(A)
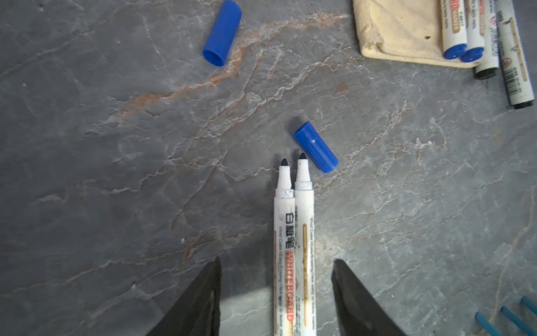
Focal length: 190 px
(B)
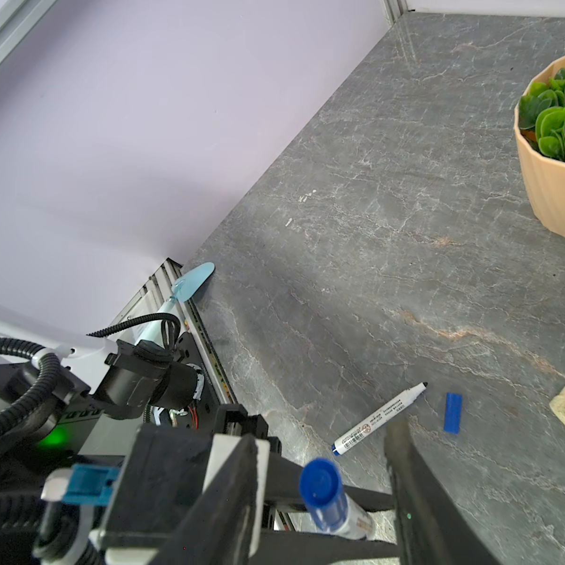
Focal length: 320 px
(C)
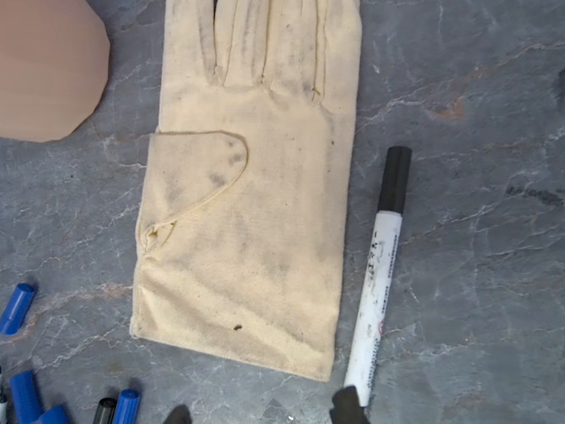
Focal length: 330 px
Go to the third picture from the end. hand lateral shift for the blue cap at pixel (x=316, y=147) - 31 millimeters to the right
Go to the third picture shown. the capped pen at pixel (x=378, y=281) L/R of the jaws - right
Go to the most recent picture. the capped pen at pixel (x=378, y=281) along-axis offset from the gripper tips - 86 millimeters
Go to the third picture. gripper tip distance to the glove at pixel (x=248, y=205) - 132 millimeters
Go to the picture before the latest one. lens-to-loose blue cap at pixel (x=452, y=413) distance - 306 millimeters
